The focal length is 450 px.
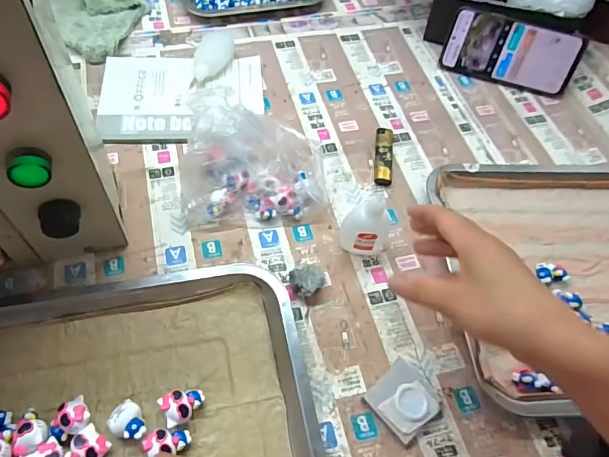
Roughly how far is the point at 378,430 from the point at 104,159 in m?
0.351

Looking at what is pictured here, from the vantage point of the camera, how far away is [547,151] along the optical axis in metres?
0.560

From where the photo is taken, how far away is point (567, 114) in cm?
59.9

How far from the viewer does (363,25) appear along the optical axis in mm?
649

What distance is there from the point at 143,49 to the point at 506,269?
51.1 cm

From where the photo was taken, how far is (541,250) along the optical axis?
49.7 centimetres

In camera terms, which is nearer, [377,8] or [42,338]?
[42,338]

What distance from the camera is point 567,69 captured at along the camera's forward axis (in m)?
0.592

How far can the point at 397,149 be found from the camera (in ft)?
1.777

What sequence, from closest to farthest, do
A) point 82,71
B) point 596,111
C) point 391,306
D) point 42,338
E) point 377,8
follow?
point 42,338 < point 391,306 < point 82,71 < point 596,111 < point 377,8

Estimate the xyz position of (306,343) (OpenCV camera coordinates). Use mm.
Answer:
(0, 103, 405)

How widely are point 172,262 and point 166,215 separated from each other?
0.056 m

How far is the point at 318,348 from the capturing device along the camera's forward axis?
406 mm

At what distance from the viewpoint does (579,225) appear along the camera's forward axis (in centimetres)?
51.0

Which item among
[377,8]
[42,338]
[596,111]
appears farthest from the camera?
[377,8]

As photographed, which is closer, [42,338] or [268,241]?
[42,338]

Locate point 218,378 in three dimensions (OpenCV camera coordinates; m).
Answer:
(-0.074, 0.127, 0.377)

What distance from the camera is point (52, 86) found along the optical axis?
260mm

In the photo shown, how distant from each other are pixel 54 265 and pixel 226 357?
7.36 inches

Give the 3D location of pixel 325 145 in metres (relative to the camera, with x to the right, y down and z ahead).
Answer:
(0.023, -0.097, 0.530)

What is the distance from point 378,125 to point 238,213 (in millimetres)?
216

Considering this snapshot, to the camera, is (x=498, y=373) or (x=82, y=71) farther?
(x=82, y=71)

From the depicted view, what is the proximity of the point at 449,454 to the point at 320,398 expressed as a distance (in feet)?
0.368
